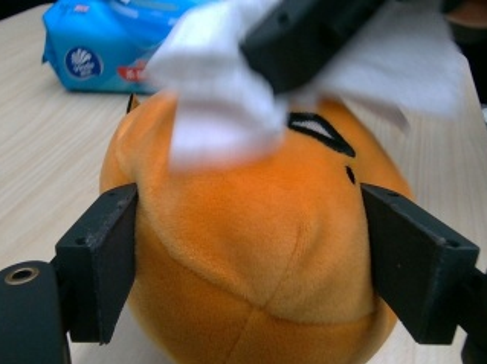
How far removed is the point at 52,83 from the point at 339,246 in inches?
13.39

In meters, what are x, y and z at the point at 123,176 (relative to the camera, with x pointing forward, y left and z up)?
(0.091, 0.034, 0.002)

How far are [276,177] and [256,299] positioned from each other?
0.027 m

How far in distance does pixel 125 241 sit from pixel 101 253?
0.012 meters

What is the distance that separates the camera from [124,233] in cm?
7.5

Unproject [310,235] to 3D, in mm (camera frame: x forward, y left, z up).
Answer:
(74, -14, -12)

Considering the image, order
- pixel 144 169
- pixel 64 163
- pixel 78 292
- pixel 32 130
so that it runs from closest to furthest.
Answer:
pixel 78 292, pixel 144 169, pixel 64 163, pixel 32 130

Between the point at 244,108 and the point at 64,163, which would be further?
the point at 64,163

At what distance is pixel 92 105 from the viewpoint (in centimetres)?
28.7

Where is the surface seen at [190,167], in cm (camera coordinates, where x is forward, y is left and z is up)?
(7.7, 1.3, 0.3)

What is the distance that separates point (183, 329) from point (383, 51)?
9.9cm

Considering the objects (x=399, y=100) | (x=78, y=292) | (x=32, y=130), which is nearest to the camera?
(x=78, y=292)

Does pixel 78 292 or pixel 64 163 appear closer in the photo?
pixel 78 292

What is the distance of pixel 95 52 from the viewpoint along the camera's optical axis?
0.889 feet

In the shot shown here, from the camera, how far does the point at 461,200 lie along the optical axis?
219 mm

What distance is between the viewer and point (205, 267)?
0.237ft

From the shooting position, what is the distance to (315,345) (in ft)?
0.248

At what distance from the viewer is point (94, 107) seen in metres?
0.286

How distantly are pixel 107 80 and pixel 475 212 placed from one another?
294 mm

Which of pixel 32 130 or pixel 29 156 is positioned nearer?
pixel 29 156

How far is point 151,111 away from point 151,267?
0.142 ft

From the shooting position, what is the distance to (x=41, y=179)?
0.720 feet

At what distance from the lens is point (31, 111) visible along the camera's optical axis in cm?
27.9
